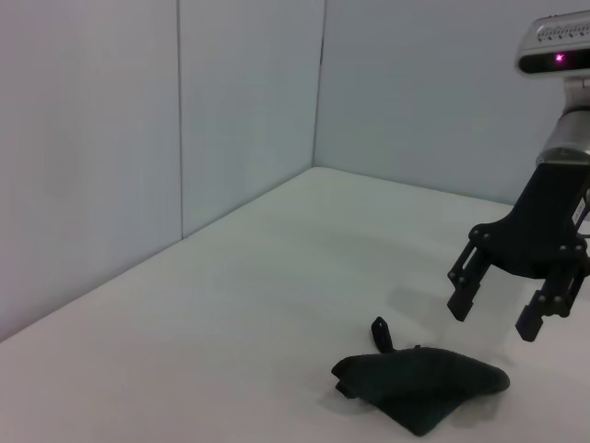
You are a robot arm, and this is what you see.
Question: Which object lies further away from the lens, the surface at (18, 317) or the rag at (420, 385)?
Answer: The surface at (18, 317)

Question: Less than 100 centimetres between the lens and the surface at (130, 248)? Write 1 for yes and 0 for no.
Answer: 1

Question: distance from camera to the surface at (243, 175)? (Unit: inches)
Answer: 32.0 inches

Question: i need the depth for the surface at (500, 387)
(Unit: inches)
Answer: 17.8 inches

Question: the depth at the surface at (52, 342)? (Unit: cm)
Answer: 50.2 centimetres

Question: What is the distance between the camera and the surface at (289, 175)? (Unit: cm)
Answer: 95.4 centimetres

